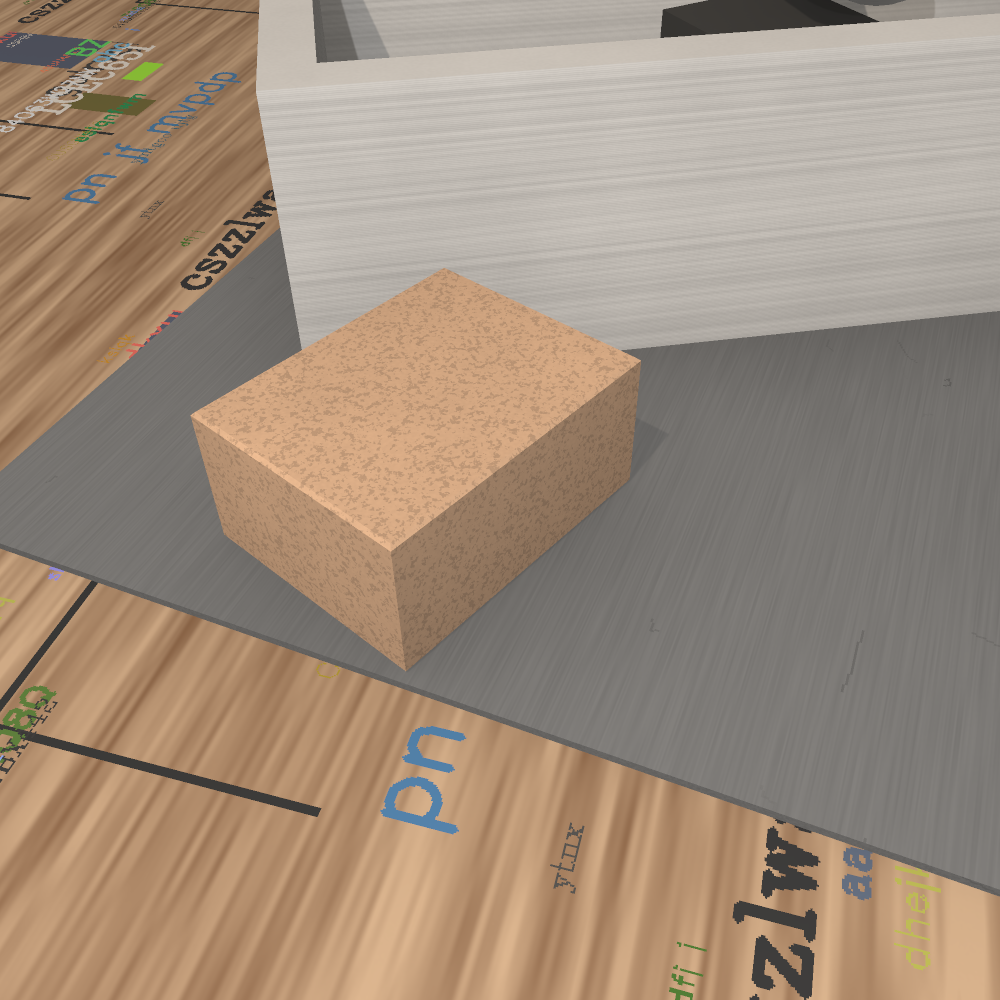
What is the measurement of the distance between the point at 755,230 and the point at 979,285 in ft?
0.23

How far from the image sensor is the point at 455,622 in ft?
0.66

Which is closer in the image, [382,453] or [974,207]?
[382,453]

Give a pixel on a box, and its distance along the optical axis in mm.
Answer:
(420, 457), 189 mm

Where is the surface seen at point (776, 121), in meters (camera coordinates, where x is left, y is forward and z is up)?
(-0.063, 0.235, 0.086)

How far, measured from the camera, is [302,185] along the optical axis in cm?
22.8

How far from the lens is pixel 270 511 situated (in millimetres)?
199

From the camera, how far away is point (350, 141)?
22.3cm

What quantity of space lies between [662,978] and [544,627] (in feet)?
0.23

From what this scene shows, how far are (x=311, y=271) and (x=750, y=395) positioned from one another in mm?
112

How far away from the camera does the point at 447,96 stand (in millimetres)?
219

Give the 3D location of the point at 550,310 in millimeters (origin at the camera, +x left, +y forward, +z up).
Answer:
(-13, 260, 48)

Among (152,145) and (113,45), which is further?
(113,45)

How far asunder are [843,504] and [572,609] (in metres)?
0.07

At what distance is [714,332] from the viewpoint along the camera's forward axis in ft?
0.90

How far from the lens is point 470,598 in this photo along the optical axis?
0.664 ft

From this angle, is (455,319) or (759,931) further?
(455,319)

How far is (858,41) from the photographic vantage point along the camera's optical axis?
0.746 feet
